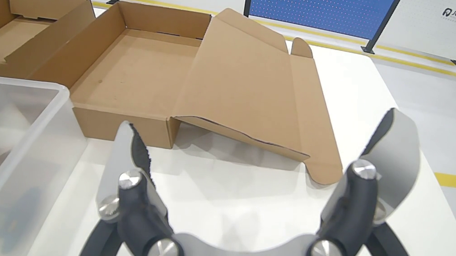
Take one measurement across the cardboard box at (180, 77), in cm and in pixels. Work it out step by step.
True size ≈ 48.1 cm
Edge pixels: (56, 52), (325, 106)
Apparent size = √((325 − 56)² + (106 − 52)²) = 274 px
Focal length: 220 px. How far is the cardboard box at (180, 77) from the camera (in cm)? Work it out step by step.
Distance = focal length × true size / apparent size = 220 × 48.1 / 274 = 38.6 cm
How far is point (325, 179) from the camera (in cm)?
30.7
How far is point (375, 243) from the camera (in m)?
0.072
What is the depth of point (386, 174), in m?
0.072
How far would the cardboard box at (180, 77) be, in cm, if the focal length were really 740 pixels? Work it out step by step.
Distance = focal length × true size / apparent size = 740 × 48.1 / 274 = 129.9 cm
